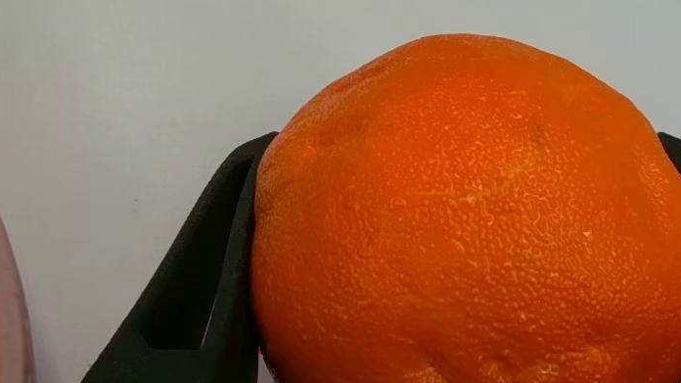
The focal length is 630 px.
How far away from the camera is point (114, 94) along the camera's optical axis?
0.201 m

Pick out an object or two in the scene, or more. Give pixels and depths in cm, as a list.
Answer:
- orange [482,269]: 7.3 cm

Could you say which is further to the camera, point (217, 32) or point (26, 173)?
point (217, 32)

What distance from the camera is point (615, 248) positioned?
0.243ft

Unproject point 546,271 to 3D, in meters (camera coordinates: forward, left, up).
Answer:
(0.072, -0.024, -0.009)

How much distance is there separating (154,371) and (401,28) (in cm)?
18.5

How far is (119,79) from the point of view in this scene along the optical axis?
0.669ft

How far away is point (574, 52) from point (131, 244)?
0.179 metres

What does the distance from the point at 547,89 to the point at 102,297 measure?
0.406ft

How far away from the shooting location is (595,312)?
7.3 cm

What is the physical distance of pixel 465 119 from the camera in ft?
0.267

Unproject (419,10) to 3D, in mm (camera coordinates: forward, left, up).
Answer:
(246, -31, 71)

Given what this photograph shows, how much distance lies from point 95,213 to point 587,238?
140mm

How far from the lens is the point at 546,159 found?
0.253ft

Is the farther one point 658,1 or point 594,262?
point 658,1

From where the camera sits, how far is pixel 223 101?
20.6 cm

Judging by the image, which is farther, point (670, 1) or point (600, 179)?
point (670, 1)

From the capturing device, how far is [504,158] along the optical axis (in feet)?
0.253
